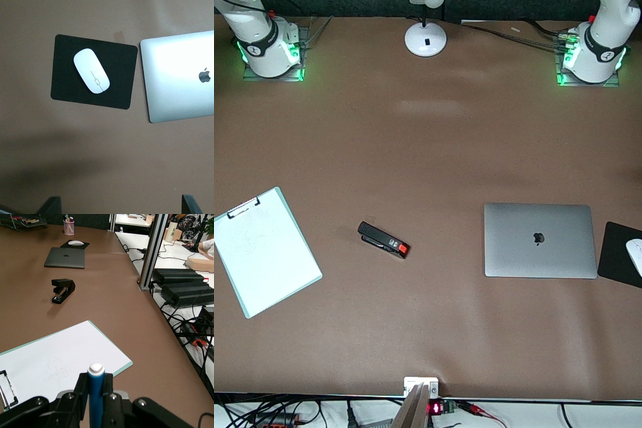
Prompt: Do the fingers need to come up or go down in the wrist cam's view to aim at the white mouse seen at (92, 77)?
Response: up

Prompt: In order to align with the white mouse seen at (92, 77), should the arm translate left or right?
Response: left

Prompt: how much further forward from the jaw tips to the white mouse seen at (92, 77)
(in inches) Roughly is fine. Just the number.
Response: 14

